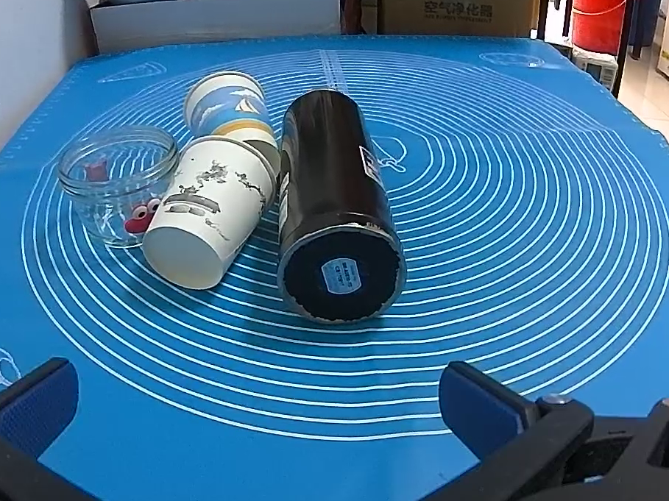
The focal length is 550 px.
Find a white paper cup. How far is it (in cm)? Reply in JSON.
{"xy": [216, 196], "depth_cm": 32.1}
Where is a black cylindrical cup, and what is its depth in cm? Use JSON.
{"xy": [339, 269], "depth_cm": 28.3}
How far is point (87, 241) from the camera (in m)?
0.385
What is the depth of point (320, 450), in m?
0.240
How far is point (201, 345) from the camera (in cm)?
29.9
